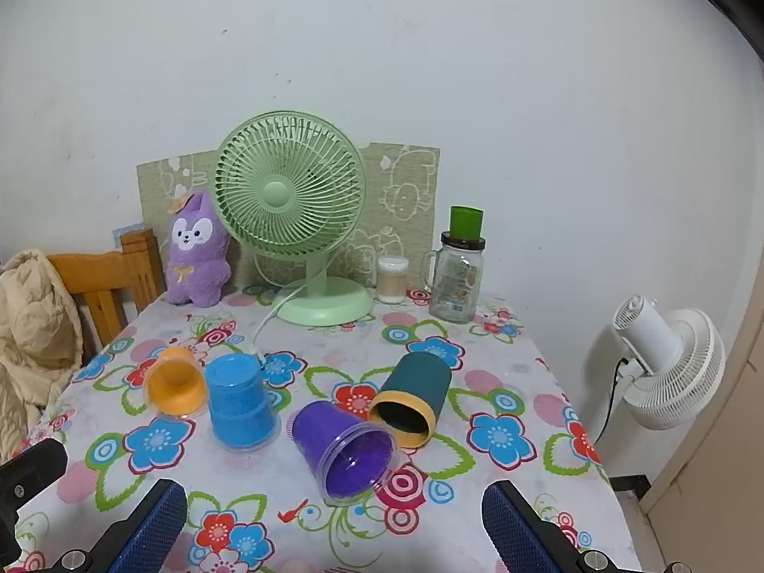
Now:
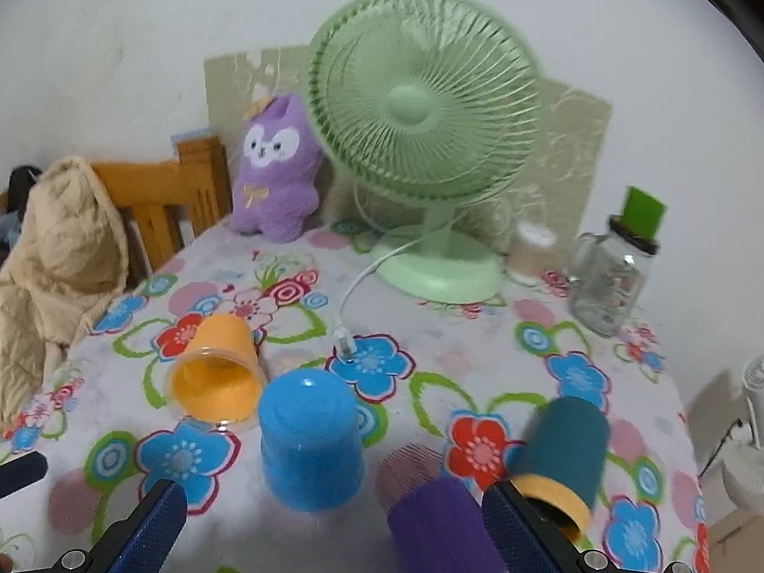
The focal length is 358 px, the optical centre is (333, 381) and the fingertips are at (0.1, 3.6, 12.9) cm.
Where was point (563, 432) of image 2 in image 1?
[404, 369]
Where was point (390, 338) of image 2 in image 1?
[289, 352]
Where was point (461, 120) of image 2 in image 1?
[310, 196]
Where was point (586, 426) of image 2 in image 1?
[428, 363]
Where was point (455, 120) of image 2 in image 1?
[306, 197]
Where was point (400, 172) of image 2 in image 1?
[278, 239]
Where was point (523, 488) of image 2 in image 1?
[377, 400]
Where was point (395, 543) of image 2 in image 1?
[305, 459]
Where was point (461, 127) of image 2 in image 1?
[311, 201]
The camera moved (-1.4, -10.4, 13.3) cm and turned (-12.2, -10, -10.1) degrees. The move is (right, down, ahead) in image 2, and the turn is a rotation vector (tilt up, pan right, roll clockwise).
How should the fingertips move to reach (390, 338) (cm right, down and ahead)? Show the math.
Same point in image 1: (289, 352)
Lens distortion: small
With the camera's turn undone = (289, 352) rotated by (12.2, 10, 10.1) degrees = (364, 271)
Shift in y = 271 - 338 = -67 px
Pixels from centre = 271 - 381 = -110 px
Depth = (focal length * move down - pixels from centre * move ahead) / shift = (358 * (-10.4) - (-110) * 13.3) / (-67) = (-3723.2 - (-1463)) / (-67) = -2260.2 / (-67) = 33.7 cm
Right of the camera: about 5.5 cm
Down from the camera: about -4.2 cm
From the fingertips = (right, down, depth) - fingertips = (5.5, -4.2, 33.7) - (0.1, 3.6, 12.9) = (5.4, -7.8, 20.8) cm
If I closed now, would that point be between the fingertips? no
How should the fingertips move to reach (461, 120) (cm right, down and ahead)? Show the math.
Same point in image 1: (310, 196)
Lens distortion: too large to triangulate
Estimated depth: about 20.5 cm
Right of the camera: about 9.8 cm
Down from the camera: about -19.9 cm
From the fingertips = (right, down, depth) - fingertips = (9.8, -19.9, 20.5) - (0.1, 3.6, 12.9) = (9.7, -23.5, 7.6) cm
If I closed now, would that point be between the fingertips? no
